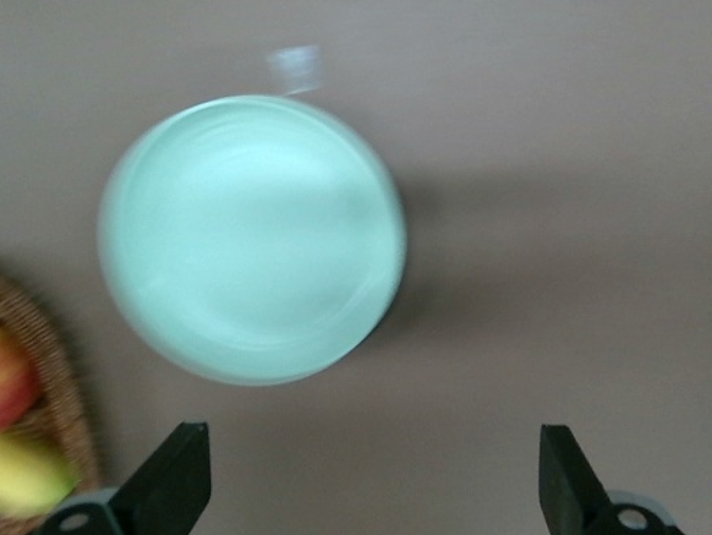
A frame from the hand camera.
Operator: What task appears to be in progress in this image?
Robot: The gripper appears to be positioned near the round tableware, possibly to pick it up or after setting it down, although the exact task is not certain.
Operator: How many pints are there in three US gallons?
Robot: There are 24 US pints in three US gallons.
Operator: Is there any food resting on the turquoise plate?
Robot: No, the turquoise plate is empty.
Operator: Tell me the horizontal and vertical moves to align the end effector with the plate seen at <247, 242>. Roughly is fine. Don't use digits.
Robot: left: one hundred seven millimetres, then up: twenty-nine millimetres
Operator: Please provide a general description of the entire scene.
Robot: A round, pale turquoise plate rests on a plain greyish-brown surface, with a small, whitish, blurry patch just beyond its upper edge. Part of a woven basket holding a red item and a yellow-green item, which look like fruit, is visible at the left. Two dark gripper fingers extend into view from the bottom of the image.
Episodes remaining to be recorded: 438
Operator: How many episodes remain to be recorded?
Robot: There are 438 episodes remaining to be recorded.
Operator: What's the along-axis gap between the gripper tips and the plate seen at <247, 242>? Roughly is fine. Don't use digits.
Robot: two hundred thirty-six millimetres
